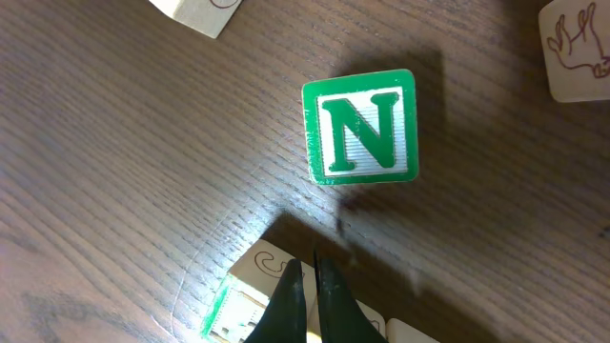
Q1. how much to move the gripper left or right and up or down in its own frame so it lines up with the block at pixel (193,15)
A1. To line the gripper up with the block at pixel (193,15) in its own frame, it should move 3.4 cm to the left and 7.5 cm up.

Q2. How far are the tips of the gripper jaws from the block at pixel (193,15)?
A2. The straight-line distance between the gripper tips and the block at pixel (193,15) is 9.0 cm.

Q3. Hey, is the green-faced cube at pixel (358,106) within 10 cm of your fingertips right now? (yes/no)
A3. Yes.

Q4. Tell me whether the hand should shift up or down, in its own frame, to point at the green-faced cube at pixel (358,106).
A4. In the tool frame, the vertical direction toward the green-faced cube at pixel (358,106) is up.

